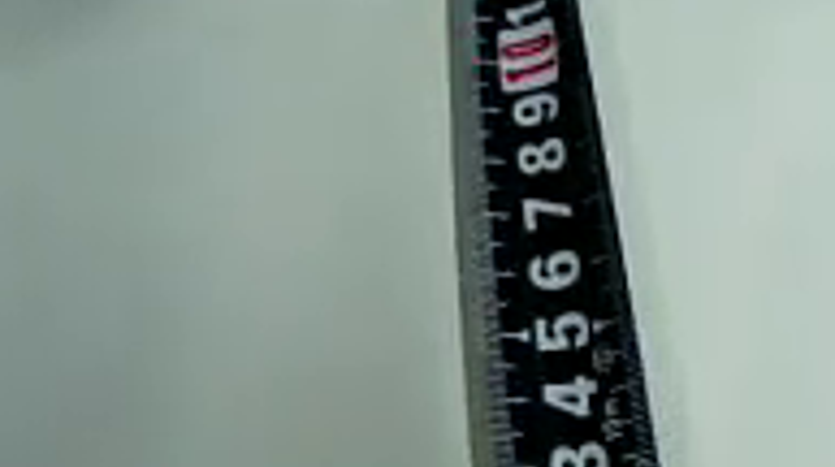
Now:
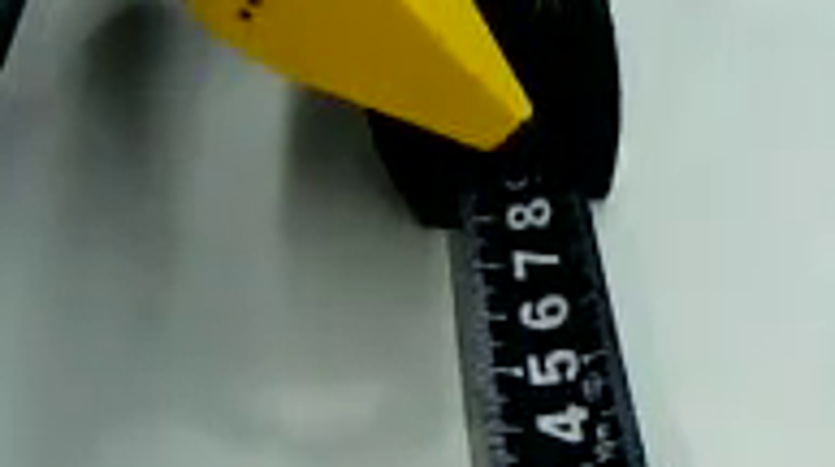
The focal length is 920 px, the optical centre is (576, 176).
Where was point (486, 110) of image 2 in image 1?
out of view
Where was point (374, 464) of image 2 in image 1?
out of view
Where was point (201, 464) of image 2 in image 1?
out of view
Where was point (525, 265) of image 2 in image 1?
out of view
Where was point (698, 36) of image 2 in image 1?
out of view
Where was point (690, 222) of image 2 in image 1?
out of view
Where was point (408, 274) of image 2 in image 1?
out of view
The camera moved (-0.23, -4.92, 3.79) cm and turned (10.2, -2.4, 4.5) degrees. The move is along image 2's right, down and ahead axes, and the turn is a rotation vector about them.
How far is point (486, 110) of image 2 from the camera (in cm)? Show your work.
Match in image 1: out of view, so can't triangulate
Depth ≈ 12.8 cm
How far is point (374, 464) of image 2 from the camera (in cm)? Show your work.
Match in image 1: out of view, so can't triangulate
Depth ≈ 14.4 cm
